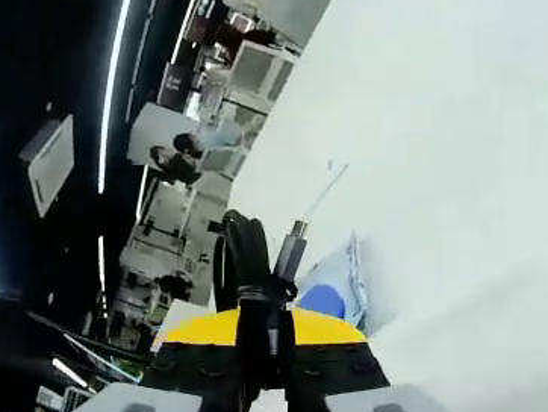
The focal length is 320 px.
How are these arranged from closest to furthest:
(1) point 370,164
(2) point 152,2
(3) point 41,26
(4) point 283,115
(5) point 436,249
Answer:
1. (5) point 436,249
2. (1) point 370,164
3. (4) point 283,115
4. (3) point 41,26
5. (2) point 152,2

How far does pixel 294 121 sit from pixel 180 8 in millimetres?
5373

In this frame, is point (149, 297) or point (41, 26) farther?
point (149, 297)

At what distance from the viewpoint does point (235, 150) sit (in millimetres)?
3168

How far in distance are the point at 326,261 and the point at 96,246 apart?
5.213 m

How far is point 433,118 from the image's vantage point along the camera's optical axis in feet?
0.925

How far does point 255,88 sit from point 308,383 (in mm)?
2688

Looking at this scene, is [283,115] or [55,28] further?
[55,28]

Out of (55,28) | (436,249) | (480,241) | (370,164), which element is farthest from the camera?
(55,28)

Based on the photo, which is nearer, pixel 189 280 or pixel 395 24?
pixel 395 24

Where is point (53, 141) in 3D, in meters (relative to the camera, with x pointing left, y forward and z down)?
(2.348, 2.774, -0.620)

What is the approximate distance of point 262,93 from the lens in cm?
258.6

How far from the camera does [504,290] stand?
0.538 ft

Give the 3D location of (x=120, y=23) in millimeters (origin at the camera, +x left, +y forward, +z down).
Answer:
(2001, 3307, -2326)

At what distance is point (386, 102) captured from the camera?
377mm

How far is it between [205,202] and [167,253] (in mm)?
1104

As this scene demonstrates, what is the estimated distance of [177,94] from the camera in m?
3.634

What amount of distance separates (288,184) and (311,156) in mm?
99

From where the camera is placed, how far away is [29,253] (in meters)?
3.129

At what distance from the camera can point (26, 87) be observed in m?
2.195

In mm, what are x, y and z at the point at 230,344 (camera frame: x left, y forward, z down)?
(12, 86, 41)

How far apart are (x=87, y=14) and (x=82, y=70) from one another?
70.2 cm

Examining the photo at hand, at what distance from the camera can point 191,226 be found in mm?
4951
